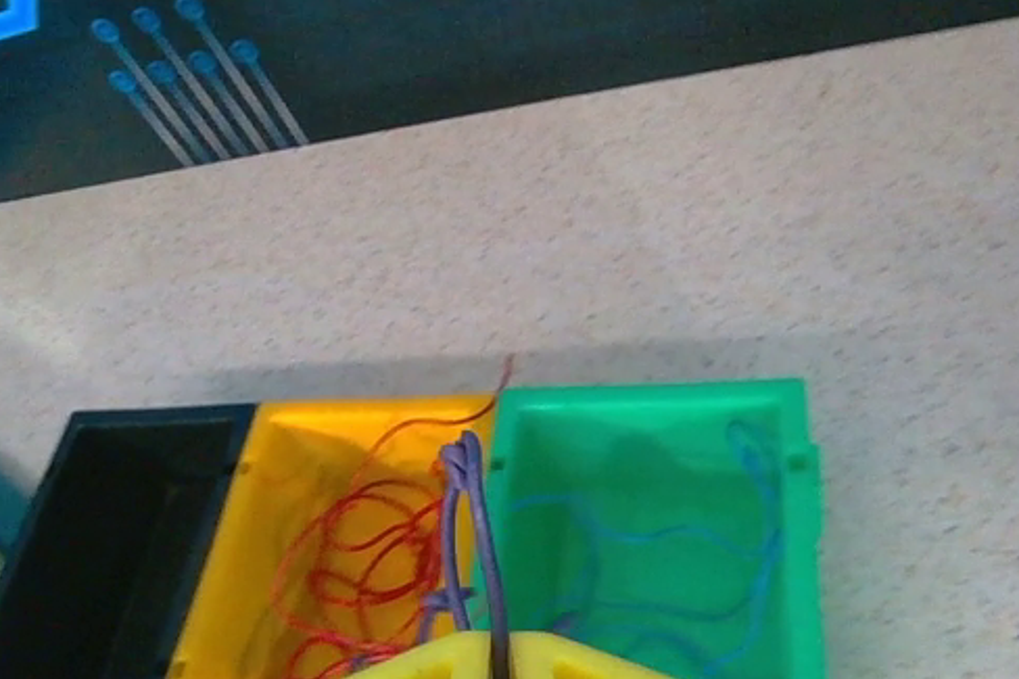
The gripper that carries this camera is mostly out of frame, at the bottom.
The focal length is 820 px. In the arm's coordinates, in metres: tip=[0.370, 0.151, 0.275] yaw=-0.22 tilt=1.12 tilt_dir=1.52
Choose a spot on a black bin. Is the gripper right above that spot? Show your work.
Black bin: pixel (111, 550)
Where the gripper would land: below the picture
Error right in the picture: about -0.298 m
Error up in the picture: about 0.154 m
Picture right, in the arm's axes = (cos(yaw), sin(yaw)) = (cos(-0.22), sin(-0.22)) = (0.976, -0.218)
Picture up, in the arm's axes = (-sin(yaw), cos(yaw)) = (0.218, 0.976)
Move = error right * picture right + error up * picture up = -0.298 * (0.976, -0.218) + 0.154 * (0.218, 0.976) = (-0.257, 0.215) m
Goal = tip + move = (0.370, 0.151) + (-0.257, 0.215) = (0.113, 0.366) m
Length of the move = sqrt((-0.257)^2 + 0.215^2) = 0.335 m
Lined up (within 0.02 m)? 0.335 >= 0.02, so no
